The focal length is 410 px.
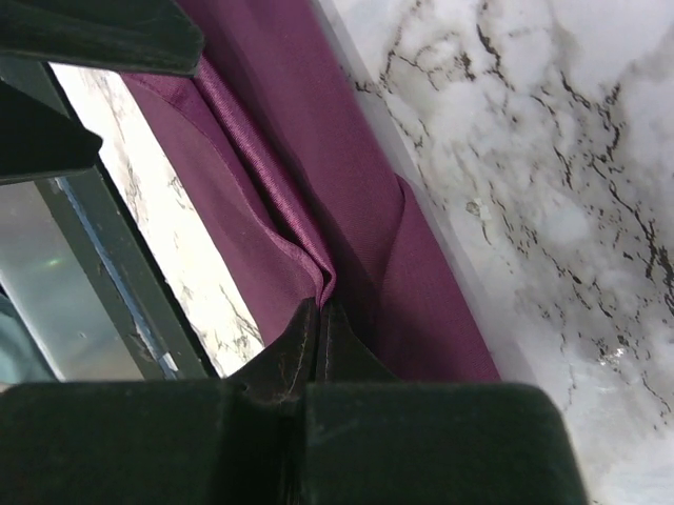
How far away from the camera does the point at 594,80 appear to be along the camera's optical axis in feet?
0.290

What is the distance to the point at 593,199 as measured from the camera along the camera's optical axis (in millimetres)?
98

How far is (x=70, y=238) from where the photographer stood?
35.2 cm

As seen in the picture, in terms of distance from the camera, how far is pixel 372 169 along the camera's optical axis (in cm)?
12.8

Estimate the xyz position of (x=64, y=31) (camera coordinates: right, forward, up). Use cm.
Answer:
(-4.5, 6.6, 3.6)

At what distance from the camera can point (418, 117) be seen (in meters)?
0.117

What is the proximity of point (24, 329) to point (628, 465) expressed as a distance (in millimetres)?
1014

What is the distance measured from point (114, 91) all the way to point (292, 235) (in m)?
0.146

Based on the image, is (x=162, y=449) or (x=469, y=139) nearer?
(x=162, y=449)

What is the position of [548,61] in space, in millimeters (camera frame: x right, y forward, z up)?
(47, 92, 44)

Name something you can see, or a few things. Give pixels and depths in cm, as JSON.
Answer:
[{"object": "napkin", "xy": [285, 201], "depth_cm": 14.2}]

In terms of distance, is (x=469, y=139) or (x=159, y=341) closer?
(x=469, y=139)

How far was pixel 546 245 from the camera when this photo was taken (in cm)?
10.9

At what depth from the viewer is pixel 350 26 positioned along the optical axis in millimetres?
118

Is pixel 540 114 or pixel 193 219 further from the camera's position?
pixel 193 219

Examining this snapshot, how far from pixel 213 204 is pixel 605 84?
143 millimetres

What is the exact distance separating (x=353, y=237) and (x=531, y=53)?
0.072 meters

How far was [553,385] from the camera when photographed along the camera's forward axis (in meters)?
0.124
